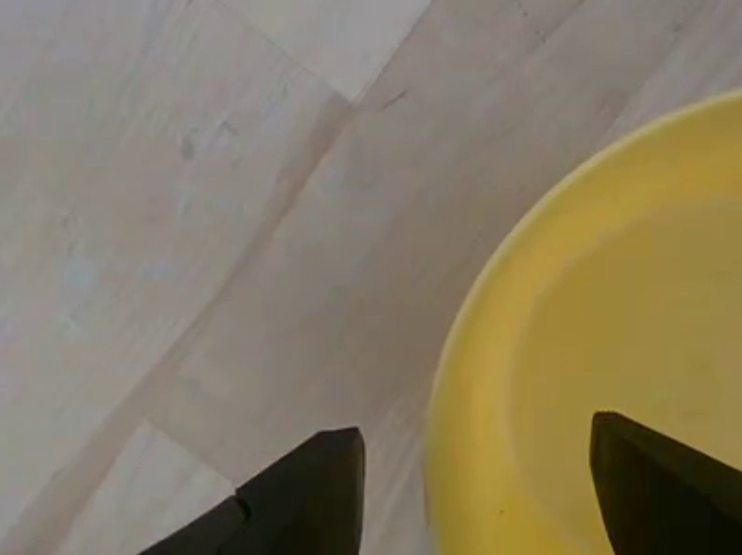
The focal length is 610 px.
### How far ahead of your fingertips is the bright yellow mini bowl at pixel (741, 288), counting only the way the gripper faces? (Unit: m)
0.036 meters

### To get the tool pointing straight at the bright yellow mini bowl, which way do I go and by how much? (Unit: m)
0.064 meters to the right; 0.017 meters up

